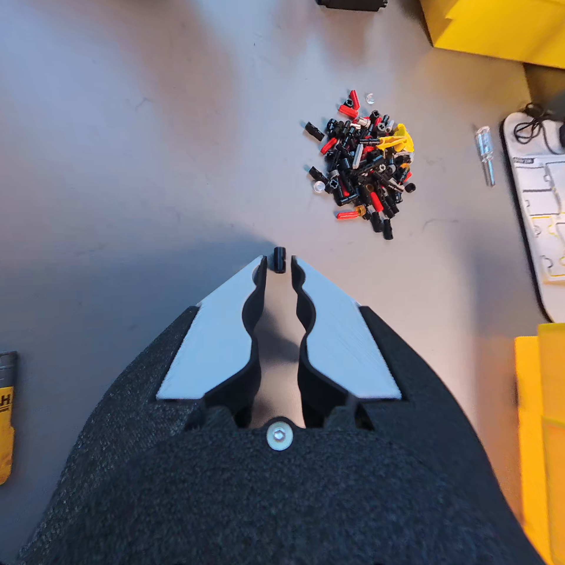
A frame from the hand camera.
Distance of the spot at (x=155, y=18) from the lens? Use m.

0.166

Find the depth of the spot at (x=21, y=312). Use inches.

4.7

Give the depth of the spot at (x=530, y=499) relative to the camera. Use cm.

16.6

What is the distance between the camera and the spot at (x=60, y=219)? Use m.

0.130

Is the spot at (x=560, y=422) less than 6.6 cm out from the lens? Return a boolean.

false

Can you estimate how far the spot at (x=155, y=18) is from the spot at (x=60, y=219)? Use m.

0.157

